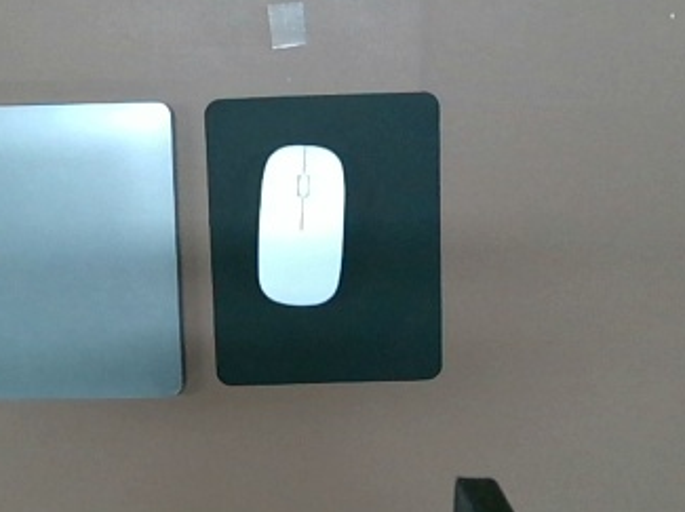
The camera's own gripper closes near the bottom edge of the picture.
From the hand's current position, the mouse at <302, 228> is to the right.
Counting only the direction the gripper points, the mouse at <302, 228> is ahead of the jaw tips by 417 millimeters.
